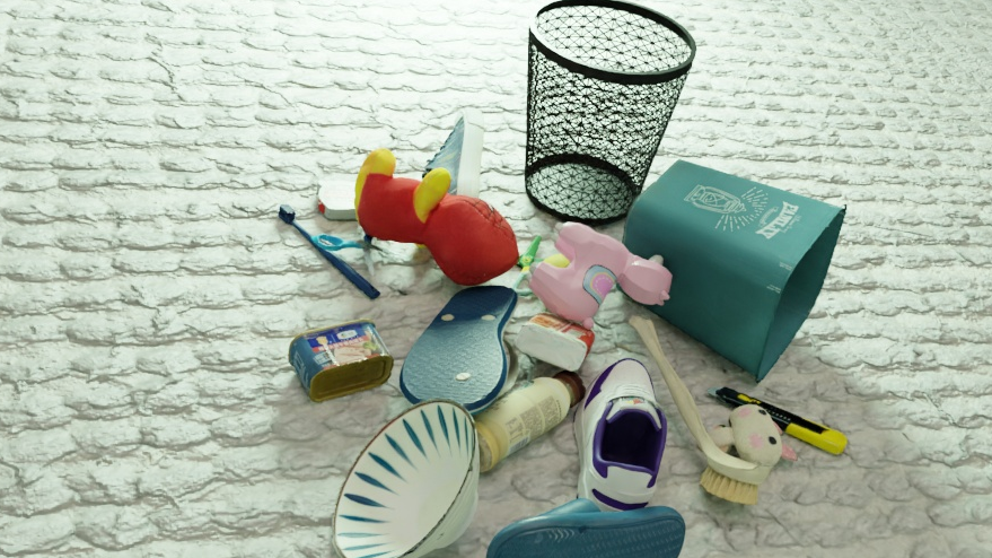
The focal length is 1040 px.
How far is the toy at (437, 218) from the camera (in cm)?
125.5
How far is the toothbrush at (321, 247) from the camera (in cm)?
126.1
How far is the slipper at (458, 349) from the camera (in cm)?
114.6
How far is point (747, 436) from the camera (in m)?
1.15
